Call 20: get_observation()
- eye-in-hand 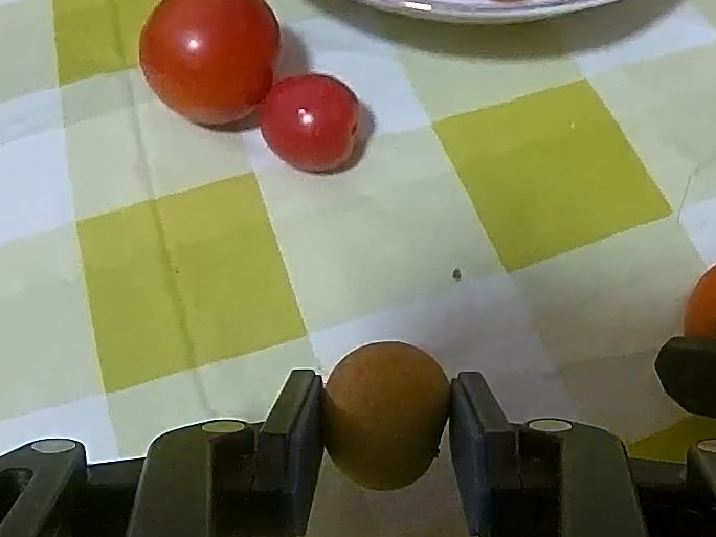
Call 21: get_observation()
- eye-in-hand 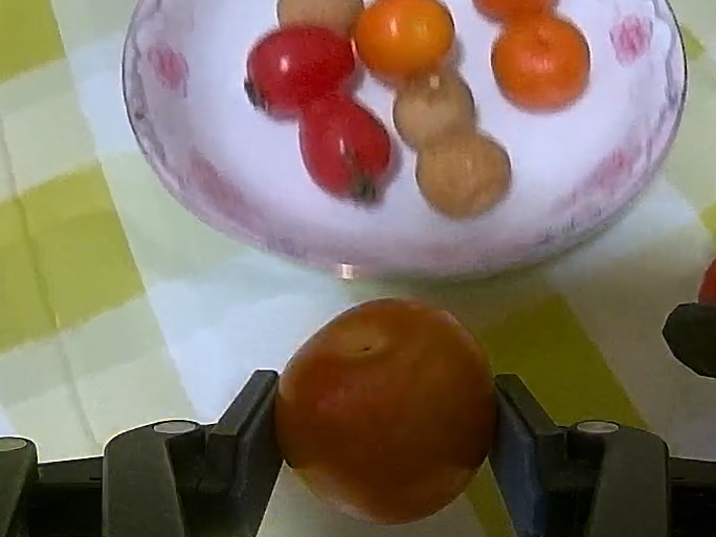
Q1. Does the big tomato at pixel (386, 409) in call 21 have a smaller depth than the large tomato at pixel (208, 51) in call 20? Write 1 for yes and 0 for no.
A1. 1

